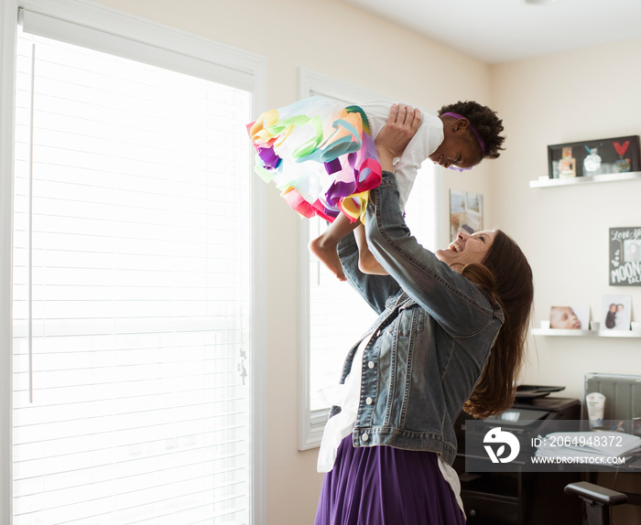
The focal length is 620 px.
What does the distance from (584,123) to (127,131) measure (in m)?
2.76

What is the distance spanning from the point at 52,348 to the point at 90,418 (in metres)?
0.27

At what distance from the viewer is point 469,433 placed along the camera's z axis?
10.4 ft

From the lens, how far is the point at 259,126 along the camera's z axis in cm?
131

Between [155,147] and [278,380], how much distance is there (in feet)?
3.56

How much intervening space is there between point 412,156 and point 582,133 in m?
2.85

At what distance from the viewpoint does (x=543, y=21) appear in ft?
10.8

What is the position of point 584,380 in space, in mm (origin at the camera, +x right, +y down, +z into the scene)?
(1550, 690, 3633)

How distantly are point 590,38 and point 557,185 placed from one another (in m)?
0.85

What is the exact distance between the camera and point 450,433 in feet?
4.55

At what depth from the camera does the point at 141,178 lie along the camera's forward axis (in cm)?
220

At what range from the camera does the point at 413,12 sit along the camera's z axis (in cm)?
315

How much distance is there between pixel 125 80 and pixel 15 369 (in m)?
1.03

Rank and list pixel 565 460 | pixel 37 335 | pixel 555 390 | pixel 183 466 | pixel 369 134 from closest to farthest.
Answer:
pixel 369 134
pixel 37 335
pixel 183 466
pixel 565 460
pixel 555 390

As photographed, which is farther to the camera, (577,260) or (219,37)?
(577,260)

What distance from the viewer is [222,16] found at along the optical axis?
2.44m

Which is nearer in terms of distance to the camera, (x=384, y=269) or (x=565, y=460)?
(x=384, y=269)

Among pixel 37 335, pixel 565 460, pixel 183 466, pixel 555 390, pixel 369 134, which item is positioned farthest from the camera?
pixel 555 390

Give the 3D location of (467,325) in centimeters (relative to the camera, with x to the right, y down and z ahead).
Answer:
(31, 13, 132)

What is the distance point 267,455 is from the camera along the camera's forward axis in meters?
2.57

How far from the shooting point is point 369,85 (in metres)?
3.14

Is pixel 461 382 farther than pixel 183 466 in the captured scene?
No

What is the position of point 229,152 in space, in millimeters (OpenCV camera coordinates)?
(-366, -444, 2490)
